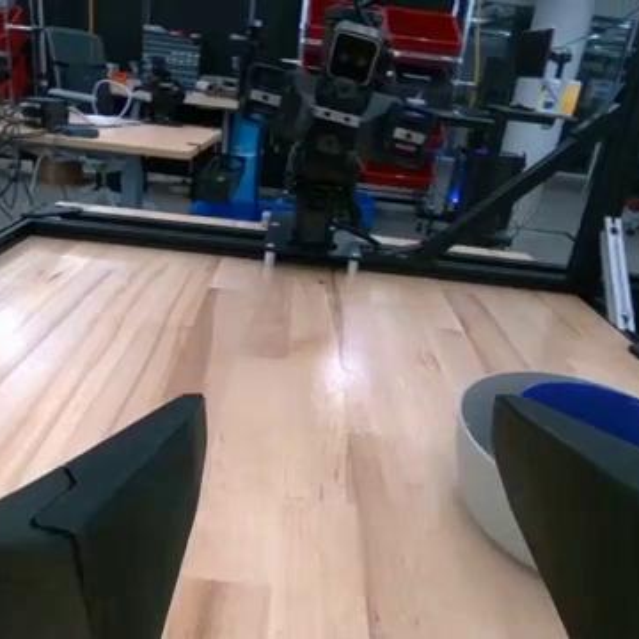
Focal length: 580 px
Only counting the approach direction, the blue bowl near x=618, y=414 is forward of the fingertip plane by 23.1 centimeters.
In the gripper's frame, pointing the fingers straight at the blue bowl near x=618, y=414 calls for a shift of 19.4 centimeters to the right and 12.5 centimeters down.
